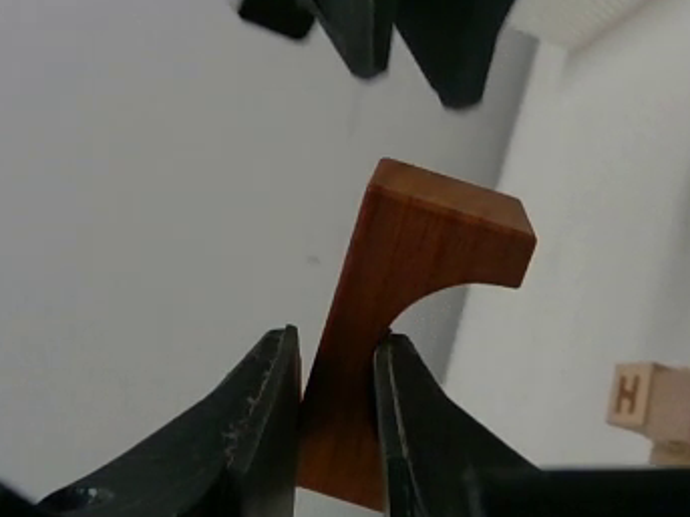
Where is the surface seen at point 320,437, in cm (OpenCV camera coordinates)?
(-0.4, 3.2, 14.3)

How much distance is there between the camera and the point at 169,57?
739mm

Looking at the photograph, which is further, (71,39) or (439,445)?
(71,39)

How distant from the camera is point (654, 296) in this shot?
0.439 meters

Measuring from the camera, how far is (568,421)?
19.03 inches

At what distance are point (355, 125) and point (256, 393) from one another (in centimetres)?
68.1

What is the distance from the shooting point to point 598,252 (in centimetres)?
51.5

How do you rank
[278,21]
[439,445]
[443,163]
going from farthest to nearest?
[443,163] > [278,21] > [439,445]

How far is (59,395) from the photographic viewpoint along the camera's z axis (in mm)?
690

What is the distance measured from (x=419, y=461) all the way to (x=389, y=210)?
0.053 metres

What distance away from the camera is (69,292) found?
700 mm

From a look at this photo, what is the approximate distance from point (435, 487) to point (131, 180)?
2.234ft

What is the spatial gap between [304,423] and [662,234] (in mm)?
365

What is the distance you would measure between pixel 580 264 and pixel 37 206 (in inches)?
18.31

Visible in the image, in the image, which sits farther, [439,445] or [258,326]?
[258,326]

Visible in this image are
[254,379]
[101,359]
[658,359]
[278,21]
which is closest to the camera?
[254,379]

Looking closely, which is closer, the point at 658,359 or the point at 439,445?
the point at 439,445

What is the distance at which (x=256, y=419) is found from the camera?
0.330 feet

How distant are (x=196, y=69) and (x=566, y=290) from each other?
408 millimetres

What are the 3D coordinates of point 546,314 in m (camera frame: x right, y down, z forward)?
(0.143, 0.040, 0.556)

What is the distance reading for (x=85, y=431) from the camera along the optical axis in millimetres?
692

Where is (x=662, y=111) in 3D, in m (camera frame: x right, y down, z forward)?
(0.203, -0.094, 0.494)

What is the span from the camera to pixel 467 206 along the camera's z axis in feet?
0.437
